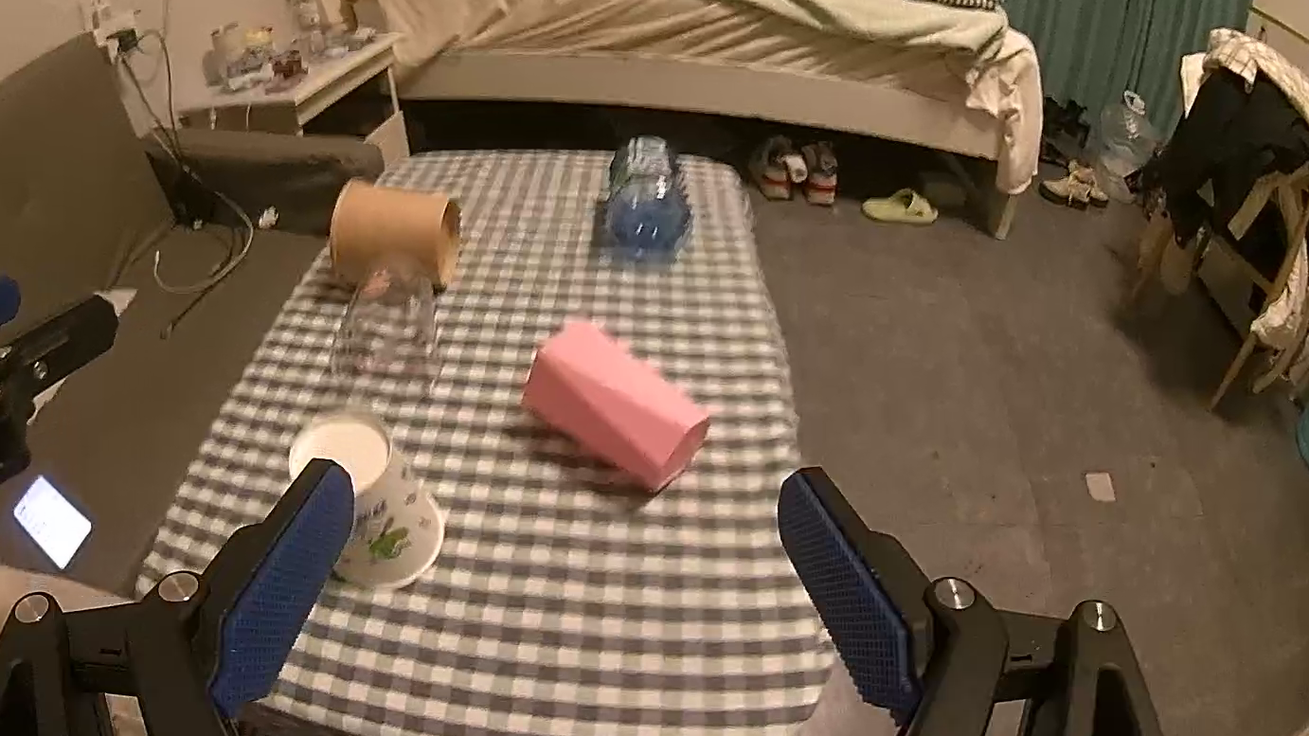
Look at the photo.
To start with the rightmost of the two items in the image, which should the arm pick up, the pink cup at 615,416 or the brown cup at 394,238?

the pink cup

With y measured upward from the image's bottom edge, which of the pink cup at 615,416 or the blue plastic cup at 645,207 comes first when sorting by y ascending?

the pink cup

If a sonar at the camera pinged, whose echo would come back last, the blue plastic cup at 645,207 or the pink cup at 615,416?

the blue plastic cup

If the photo were rotated 90 degrees clockwise, which would be further right: the pink cup at 615,416 or the brown cup at 394,238?

the brown cup

Were this image turned on its side clockwise, would the pink cup at 615,416 be shown above or below the brown cup at 394,238?

below

If a cord tied at the lens exactly reached the blue plastic cup at 645,207, would it be too short for the pink cup at 615,416?

no

